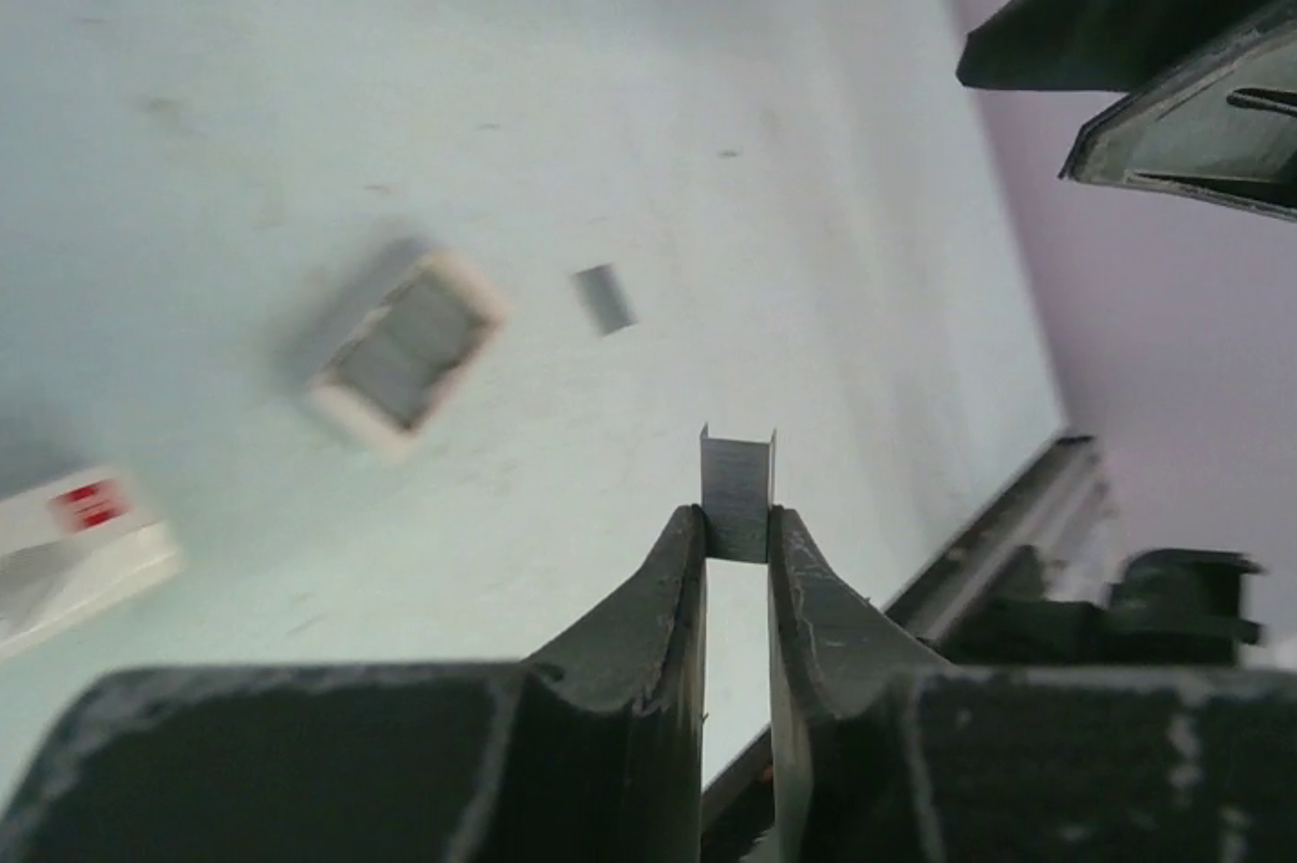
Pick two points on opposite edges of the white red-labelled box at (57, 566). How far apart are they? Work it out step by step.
Real span ~ 2.8 cm
Edges: (22, 494), (83, 619)
Span in the image = sqrt((83 - 22)**2 + (619 - 494)**2) = 139 px
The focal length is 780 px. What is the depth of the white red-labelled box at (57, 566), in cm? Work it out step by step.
Distance = focal length * real span / span in the image = 780 * 2.8 / 139 = 15.7 cm
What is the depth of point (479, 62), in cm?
27.8
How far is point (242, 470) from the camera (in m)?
0.20
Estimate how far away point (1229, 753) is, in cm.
3.1
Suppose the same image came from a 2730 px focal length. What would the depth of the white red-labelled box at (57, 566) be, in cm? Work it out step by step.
Distance = focal length * real span / span in the image = 2730 * 2.8 / 139 = 55.0 cm
